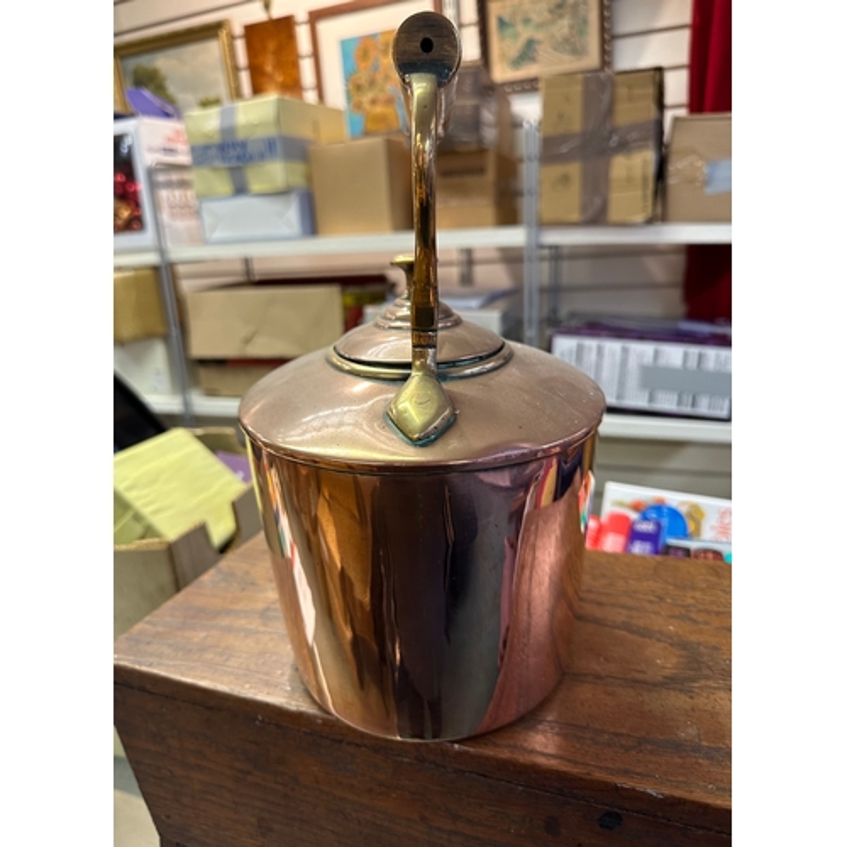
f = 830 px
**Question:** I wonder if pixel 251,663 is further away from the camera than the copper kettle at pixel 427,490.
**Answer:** yes

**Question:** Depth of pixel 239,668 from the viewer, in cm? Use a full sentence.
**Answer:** In camera coordinates, pixel 239,668 has a depth of 38.0 cm.

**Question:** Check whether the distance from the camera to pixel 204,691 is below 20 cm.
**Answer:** no

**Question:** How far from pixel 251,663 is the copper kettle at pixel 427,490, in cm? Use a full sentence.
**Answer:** The copper kettle at pixel 427,490 and pixel 251,663 sit about 13.6 cm from each other.

